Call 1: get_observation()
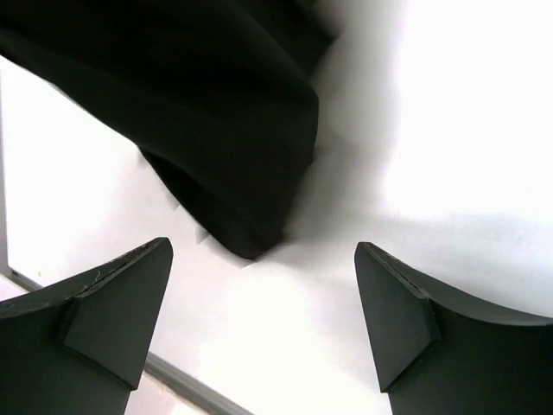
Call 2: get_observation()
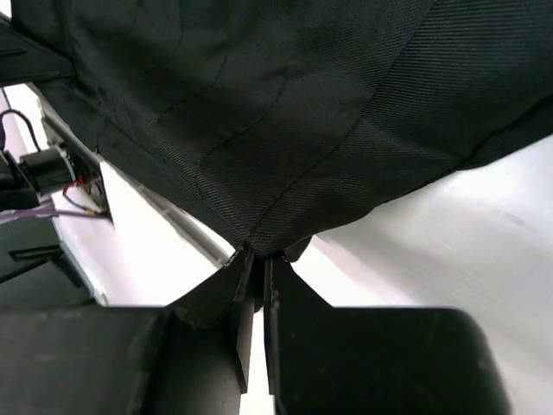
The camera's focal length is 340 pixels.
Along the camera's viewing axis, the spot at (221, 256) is 0.334 m out.
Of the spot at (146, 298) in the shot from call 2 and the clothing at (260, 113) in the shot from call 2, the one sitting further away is the spot at (146, 298) in the shot from call 2.
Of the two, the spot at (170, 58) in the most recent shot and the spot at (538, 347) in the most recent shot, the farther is the spot at (170, 58) in the most recent shot.
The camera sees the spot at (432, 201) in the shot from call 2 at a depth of 0.154 m.
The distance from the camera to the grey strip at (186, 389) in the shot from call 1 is 0.418 m.
